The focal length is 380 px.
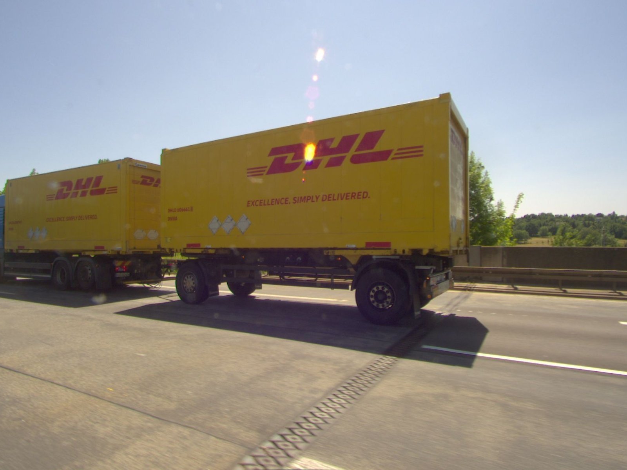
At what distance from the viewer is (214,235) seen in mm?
9337

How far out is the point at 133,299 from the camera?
10453 millimetres

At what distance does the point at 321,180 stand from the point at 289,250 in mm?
2163

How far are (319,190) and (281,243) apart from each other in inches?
55.7

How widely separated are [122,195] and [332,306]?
6923mm

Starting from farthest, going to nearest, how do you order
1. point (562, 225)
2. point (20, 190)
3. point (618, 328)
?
1. point (562, 225)
2. point (20, 190)
3. point (618, 328)

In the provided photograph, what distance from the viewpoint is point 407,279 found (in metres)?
7.26

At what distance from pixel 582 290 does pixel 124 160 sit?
14387 mm

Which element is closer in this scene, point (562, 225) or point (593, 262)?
point (593, 262)

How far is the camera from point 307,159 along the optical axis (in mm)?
8146

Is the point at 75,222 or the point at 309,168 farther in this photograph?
the point at 75,222

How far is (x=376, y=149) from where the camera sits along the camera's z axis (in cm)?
742

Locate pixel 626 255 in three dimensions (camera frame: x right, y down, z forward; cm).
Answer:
(972, 61, 1256)

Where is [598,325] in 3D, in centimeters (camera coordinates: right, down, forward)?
(545, 167, 765)

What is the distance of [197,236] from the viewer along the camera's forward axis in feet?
31.6

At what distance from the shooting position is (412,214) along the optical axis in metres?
7.08

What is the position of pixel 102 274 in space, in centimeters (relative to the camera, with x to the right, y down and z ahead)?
(-661, 120, 1169)

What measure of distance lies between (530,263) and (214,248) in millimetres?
10834

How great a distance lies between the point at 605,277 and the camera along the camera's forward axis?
11821 millimetres

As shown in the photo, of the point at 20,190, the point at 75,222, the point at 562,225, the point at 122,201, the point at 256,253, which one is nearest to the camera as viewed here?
the point at 256,253

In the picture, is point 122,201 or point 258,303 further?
point 122,201

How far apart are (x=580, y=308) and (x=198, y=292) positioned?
9433 mm

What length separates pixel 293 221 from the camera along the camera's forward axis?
8.28 metres
